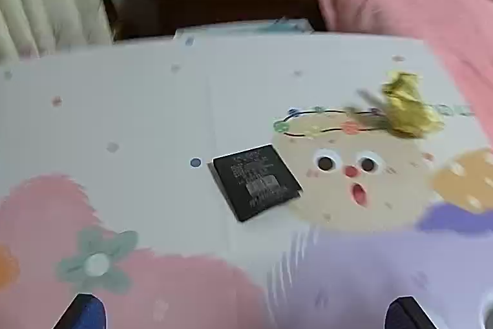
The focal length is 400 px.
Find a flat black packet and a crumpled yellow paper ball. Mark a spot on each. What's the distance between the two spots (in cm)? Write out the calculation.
Flat black packet: pixel (256, 181), depth ≈ 39.2 cm
Crumpled yellow paper ball: pixel (408, 104), depth ≈ 40.6 cm
Gap across the image ≈ 19.1 cm
Depth gap = 40.6 − 39.2 = 1.4 cm
Total distance = √(gap across the image² + depth gap²) = √(19.1² + 1.4²) = 19.2 cm
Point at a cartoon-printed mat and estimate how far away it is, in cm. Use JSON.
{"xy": [111, 104], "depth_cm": 45.8}
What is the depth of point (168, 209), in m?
0.38
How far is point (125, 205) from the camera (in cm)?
38.3
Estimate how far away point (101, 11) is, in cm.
82.4
